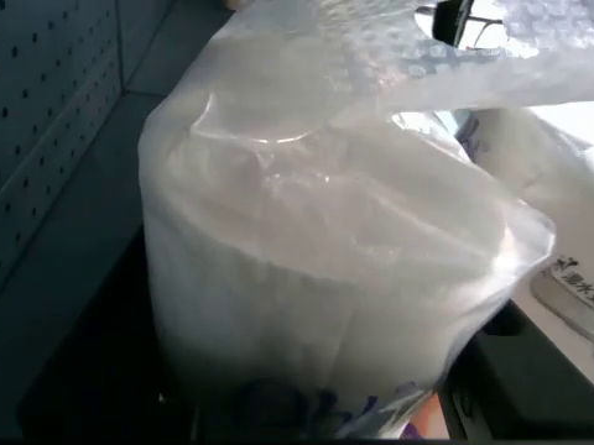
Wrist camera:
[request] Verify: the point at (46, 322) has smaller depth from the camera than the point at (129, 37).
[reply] Yep.
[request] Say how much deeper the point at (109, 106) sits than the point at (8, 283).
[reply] 12.7 centimetres.
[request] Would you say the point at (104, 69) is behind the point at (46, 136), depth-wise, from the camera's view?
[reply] Yep.
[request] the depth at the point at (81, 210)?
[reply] 26.9 centimetres.
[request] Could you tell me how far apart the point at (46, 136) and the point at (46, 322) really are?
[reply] 11.9 centimetres.
